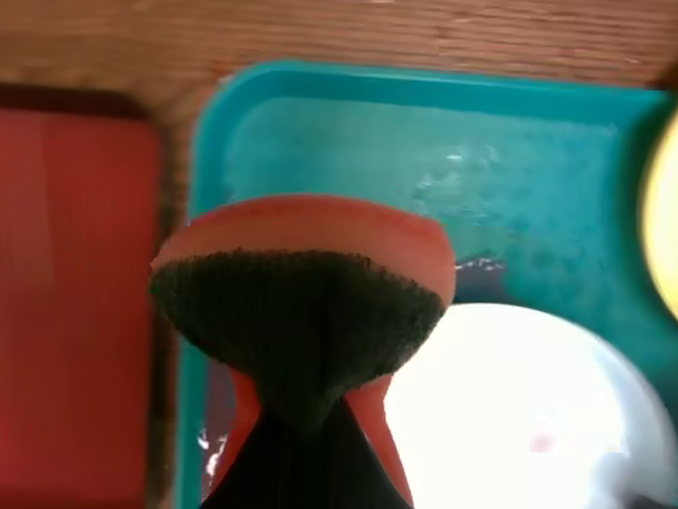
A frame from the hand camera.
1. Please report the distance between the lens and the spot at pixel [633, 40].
Around 25.4 centimetres
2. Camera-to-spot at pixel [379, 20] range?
Around 24.9 centimetres
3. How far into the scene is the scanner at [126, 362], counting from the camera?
No scanner in this image
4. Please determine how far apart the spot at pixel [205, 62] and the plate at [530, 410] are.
Around 27.0 centimetres
